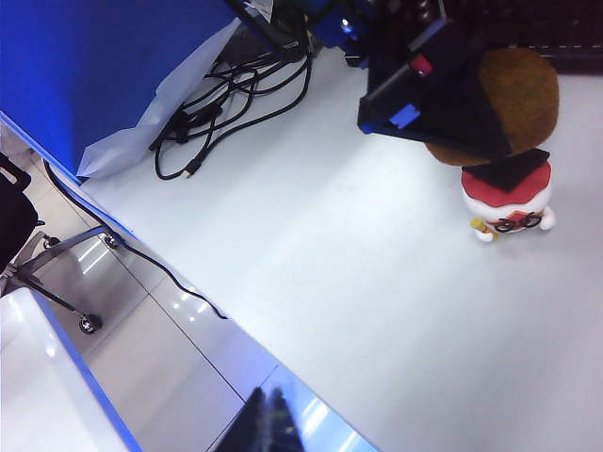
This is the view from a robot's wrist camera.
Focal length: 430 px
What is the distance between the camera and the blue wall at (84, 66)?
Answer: 519 millimetres.
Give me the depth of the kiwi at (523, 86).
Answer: 203 millimetres.
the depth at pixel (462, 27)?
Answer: 148 millimetres.
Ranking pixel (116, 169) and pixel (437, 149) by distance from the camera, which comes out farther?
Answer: Pixel (116, 169).
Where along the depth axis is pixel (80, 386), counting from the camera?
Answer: 362 millimetres.
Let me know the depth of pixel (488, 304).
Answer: 277 millimetres.
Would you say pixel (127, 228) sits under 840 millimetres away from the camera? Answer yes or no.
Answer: Yes.
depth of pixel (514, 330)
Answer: 261 millimetres.
